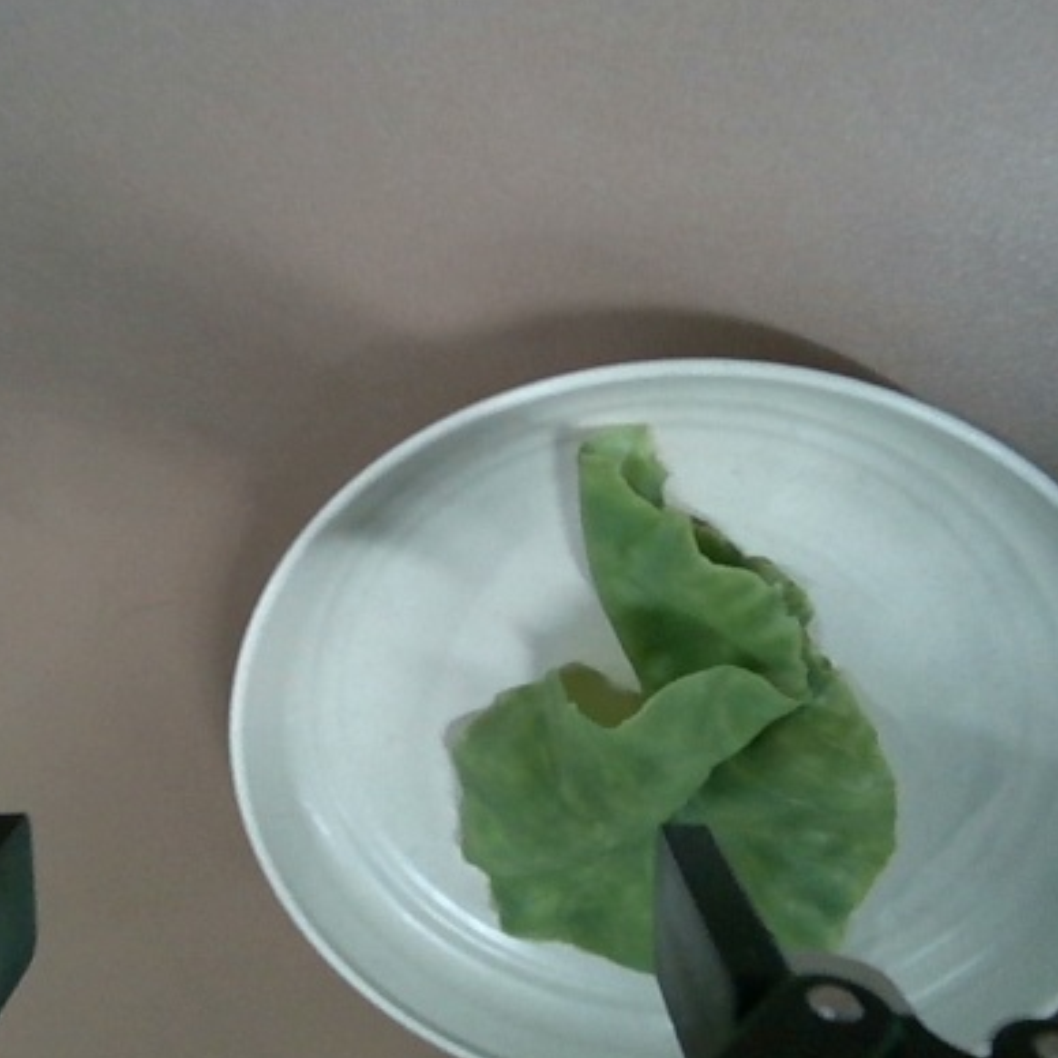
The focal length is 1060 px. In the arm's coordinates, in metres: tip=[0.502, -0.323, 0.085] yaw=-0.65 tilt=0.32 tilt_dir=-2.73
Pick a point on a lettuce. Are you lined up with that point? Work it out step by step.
Lettuce: pixel (740, 734)
Where the gripper would land: (428, 604)
Gap right in the picture ~ 0.068 m
Gap up in the picture ~ -0.014 m
Picture right, in the arm's axes = (cos(yaw), sin(yaw)) = (cos(-0.65), sin(-0.65)) = (0.796, -0.605)
Picture up, in the arm's axes = (-sin(yaw), cos(yaw)) = (0.605, 0.796)
Move = gap right * picture right + gap up * picture up = 0.068 * (0.796, -0.605) + (-0.014) * (0.605, 0.796) = (0.046, -0.052) m
New position = tip + move = (0.502, -0.323) + (0.046, -0.052) = (0.548, -0.375) m
Length of the move = sqrt(0.046**2 + (-0.052)**2) = 0.069 m
Lined up (within 0.02 m)? 0.069 >= 0.02, so no
